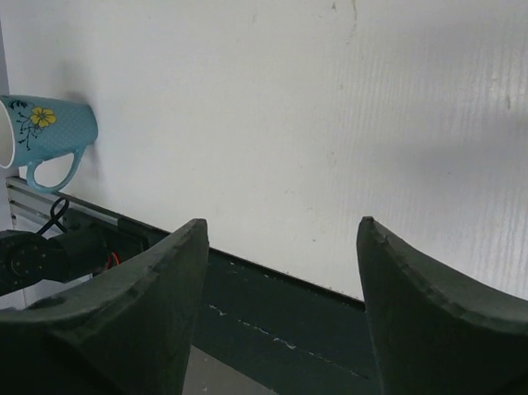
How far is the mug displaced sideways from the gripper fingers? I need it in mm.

277 mm left, roughly.

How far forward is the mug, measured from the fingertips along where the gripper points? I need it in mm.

About 243 mm along the axis.

